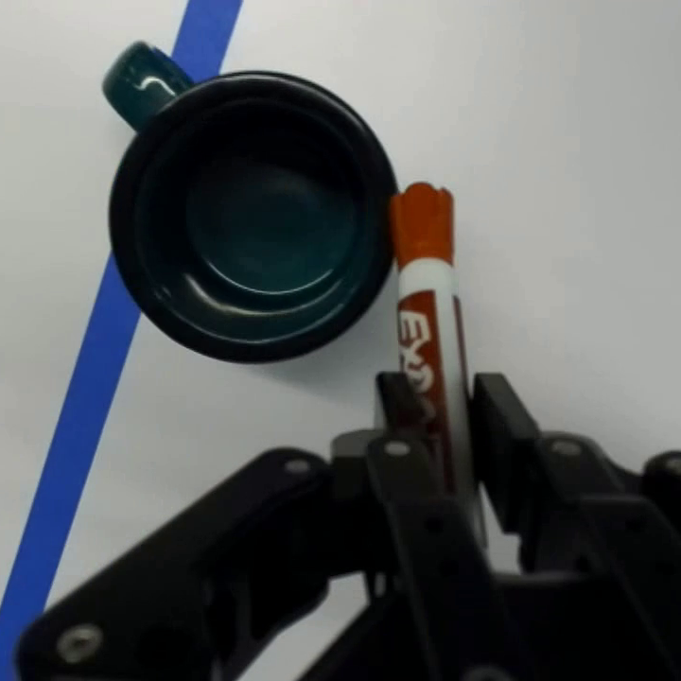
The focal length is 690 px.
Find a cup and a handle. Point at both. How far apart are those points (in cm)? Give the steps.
Cup: at (254, 181), depth: about 25.7 cm
Handle: at (145, 81), depth: about 26.9 cm
Gap in the image plane: about 6.0 cm
Depth gap = 26.9 - 25.7 = 1.2 cm
Distance = sqrt(gap in the image plane^2 + depth gap^2) = sqrt(6.0^2 + 1.2^2) = 6.1 cm
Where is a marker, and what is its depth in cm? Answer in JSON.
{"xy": [431, 353], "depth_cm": 17.6}
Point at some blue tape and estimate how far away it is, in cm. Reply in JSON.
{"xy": [61, 483], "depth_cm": 36.8}
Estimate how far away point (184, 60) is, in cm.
31.9
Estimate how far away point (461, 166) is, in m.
0.326
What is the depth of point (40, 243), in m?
0.340
